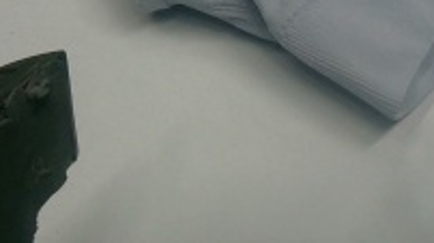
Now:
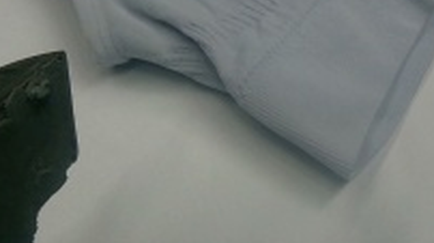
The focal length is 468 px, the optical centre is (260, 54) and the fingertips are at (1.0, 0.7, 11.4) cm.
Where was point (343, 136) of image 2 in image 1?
[390, 79]
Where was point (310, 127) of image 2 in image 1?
[356, 68]
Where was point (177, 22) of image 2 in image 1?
out of view
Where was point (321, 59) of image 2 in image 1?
[365, 8]
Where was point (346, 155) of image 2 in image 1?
[394, 97]
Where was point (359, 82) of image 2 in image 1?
[404, 33]
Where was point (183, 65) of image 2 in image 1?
[226, 9]
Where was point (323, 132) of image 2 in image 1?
[369, 73]
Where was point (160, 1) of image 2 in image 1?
out of view
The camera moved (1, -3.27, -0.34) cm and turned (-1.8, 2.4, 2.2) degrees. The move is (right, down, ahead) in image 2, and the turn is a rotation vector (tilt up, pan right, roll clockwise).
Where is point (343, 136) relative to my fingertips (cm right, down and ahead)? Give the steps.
In image 1: (390, 79)
Lens distortion: small
Without the rotation = (390, 79) rotated by (1.8, -2.4, -2.2) degrees = (370, 60)
Parallax in y = 60 - 136 = -76 px
Pixels from centre = 60 - 54 = 6 px
Depth = (focal length * move down - pixels from centre * move ahead) / parallax = (468 * (-3.27) - 6 * (-0.34)) / (-76) = (-1530.36 - (-2.04)) / (-76) = -1528.32 / (-76) = 20.1 cm
Right of the camera = (x - centre x) * depth / focal length = (343 - 260) * 20.1 / 468 = 3.6 cm
Down from the camera = (y - centre y) * depth / focal length = (136 - 54) * 20.1 / 468 = 3.5 cm
From the fingertips = (right, down, depth) - fingertips = (3.6, 3.5, 20.1) - (1.0, 0.7, 11.4) = (2.6, 2.8, 8.7) cm
Is that point where the fingertips would close? no
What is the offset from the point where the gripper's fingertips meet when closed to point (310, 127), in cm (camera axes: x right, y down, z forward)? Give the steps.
In image 1: (356, 68)
Lens distortion: small
Without the rotation = (356, 68) rotated by (1.8, -2.4, -2.2) degrees = (336, 50)
Parallax in y = 50 - 127 = -77 px
Pixels from centre = 50 - 54 = -4 px
Depth = (focal length * move down - pixels from centre * move ahead) / parallax = (468 * (-3.27) - (-4) * (-0.34)) / (-77) = (-1530.36 - 1.36) / (-77) = -1531.72 / (-77) = 19.9 cm
Right of the camera = (x - centre x) * depth / focal length = (310 - 260) * 19.9 / 468 = 2.1 cm
Down from the camera = (y - centre y) * depth / focal length = (127 - 54) * 19.9 / 468 = 3.1 cm
From the fingertips = (right, down, depth) - fingertips = (2.1, 3.1, 19.9) - (1.0, 0.7, 11.4) = (1.1, 2.4, 8.5) cm
Is that point where the fingertips would close? no
